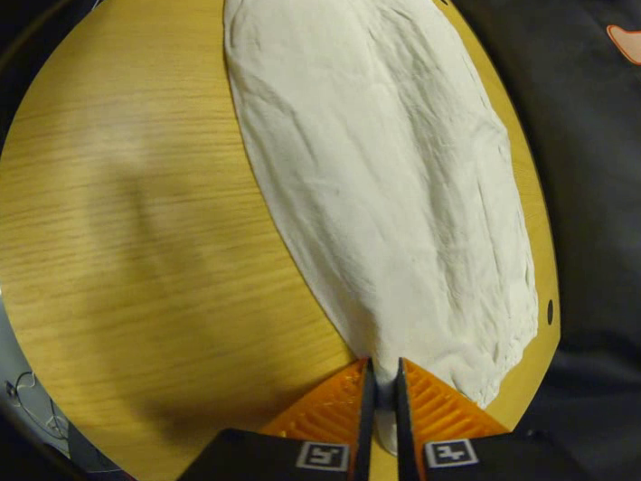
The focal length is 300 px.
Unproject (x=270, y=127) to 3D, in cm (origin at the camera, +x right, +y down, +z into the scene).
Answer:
(-2.3, -5.4, 11.6)

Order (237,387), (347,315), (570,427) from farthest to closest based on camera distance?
(570,427) > (347,315) > (237,387)

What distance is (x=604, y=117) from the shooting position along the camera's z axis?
339mm

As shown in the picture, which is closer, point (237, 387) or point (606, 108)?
point (237, 387)

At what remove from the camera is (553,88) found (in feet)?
1.38

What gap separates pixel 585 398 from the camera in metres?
0.44

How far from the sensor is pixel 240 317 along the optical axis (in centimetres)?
10.2

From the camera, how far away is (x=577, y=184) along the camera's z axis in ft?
1.45

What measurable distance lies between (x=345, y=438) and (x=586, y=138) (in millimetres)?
725

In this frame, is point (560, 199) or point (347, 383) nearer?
point (347, 383)

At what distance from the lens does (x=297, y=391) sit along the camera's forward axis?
0.11m

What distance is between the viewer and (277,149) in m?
0.12

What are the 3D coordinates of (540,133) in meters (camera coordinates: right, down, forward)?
(0.487, -0.287, 0.481)

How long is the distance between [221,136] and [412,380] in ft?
0.46

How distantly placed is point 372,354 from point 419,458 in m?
0.07

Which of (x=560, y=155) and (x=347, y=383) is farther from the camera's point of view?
(x=560, y=155)

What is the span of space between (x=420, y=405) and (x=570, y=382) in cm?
82.7

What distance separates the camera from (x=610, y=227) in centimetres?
38.9

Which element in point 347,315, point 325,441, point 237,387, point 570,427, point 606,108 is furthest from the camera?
point 570,427

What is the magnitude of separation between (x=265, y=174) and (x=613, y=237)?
0.70 metres

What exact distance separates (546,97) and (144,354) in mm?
794

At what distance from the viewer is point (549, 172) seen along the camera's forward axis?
0.49 meters

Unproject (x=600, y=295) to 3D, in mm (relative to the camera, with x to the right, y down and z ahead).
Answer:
(636, 150, 426)
